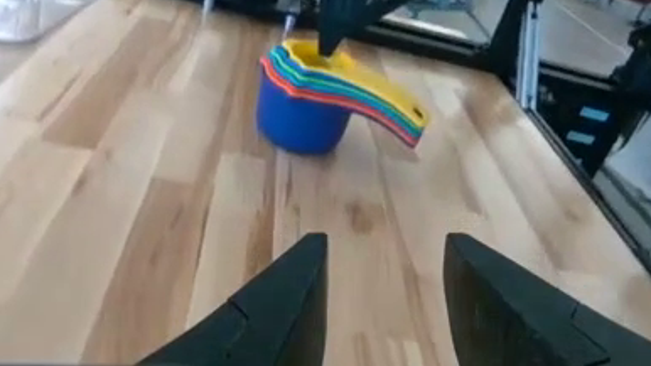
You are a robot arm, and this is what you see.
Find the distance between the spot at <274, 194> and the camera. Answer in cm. Estimated at 41.0cm.
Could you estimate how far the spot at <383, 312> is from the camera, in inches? It's about 13.3in away.
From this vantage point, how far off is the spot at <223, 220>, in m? Roughly 0.372m from the viewpoint.
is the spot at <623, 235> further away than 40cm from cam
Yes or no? Yes
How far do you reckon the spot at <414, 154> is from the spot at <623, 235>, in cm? Around 20.6cm.
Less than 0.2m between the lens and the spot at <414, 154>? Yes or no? No
